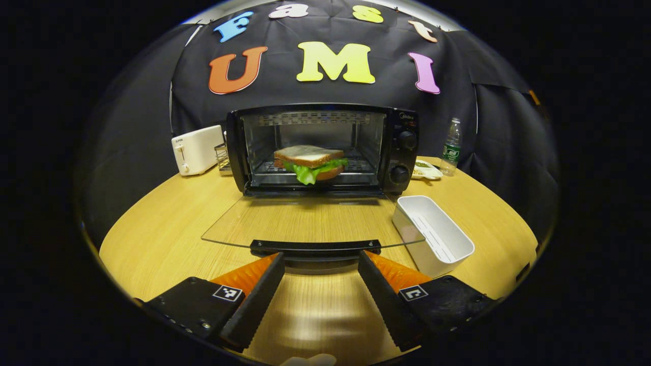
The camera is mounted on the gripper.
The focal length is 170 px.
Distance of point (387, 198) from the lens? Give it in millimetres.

About 307 mm from the camera.

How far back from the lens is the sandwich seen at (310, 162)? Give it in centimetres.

Looks like 24.7 cm.

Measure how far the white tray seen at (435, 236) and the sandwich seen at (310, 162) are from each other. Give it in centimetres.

I'd say 23.1 cm.

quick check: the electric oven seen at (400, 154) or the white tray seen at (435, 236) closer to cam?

That would be the white tray.

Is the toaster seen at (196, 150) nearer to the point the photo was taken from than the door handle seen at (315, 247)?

No

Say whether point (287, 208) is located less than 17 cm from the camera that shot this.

No

